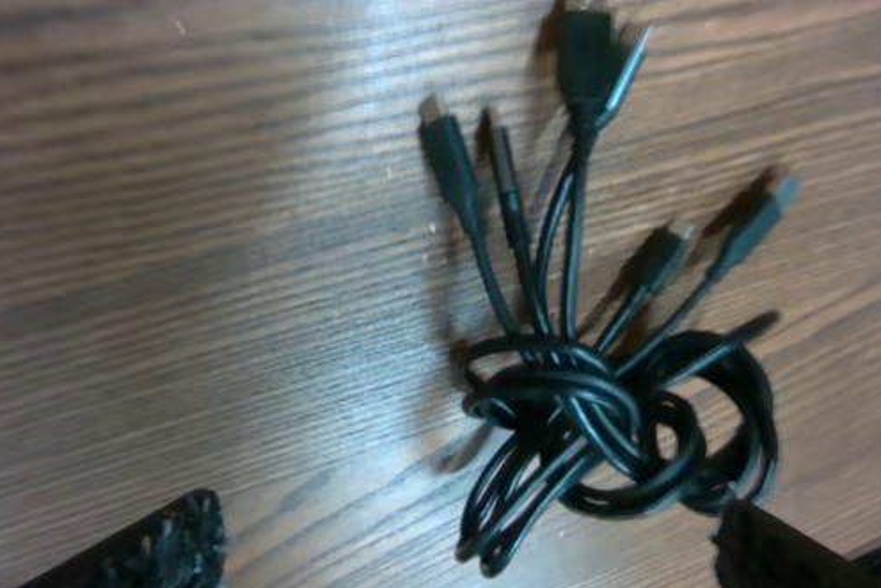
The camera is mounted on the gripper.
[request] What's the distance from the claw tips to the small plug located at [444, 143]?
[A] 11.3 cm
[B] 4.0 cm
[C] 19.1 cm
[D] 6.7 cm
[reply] A
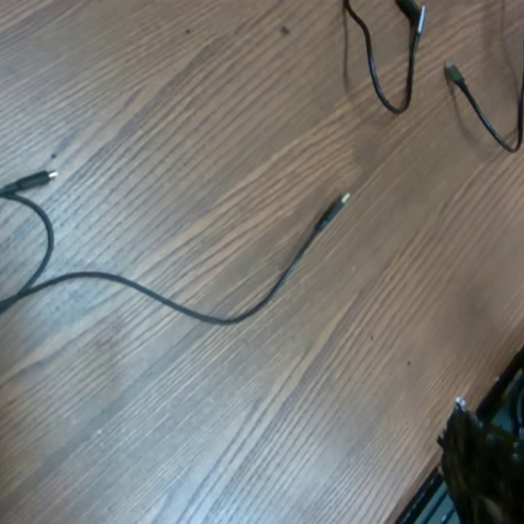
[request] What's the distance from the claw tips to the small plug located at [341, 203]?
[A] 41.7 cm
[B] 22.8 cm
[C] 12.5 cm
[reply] A
